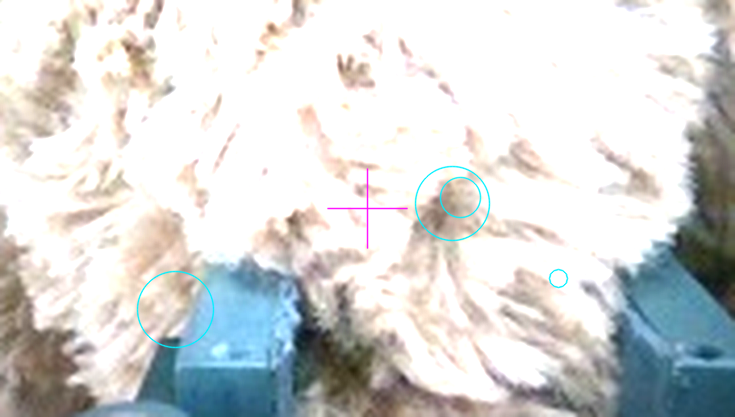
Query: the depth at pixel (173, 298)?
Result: 0.093 m
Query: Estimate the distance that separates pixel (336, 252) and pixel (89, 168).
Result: 0.030 m
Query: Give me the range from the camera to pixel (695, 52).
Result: 0.081 m
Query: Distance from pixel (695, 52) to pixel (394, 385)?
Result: 0.040 m
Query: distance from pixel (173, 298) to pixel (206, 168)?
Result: 0.017 m
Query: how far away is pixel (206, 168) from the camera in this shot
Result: 0.084 m
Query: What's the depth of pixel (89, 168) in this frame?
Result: 0.094 m
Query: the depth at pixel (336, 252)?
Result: 0.081 m
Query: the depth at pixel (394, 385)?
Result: 0.082 m
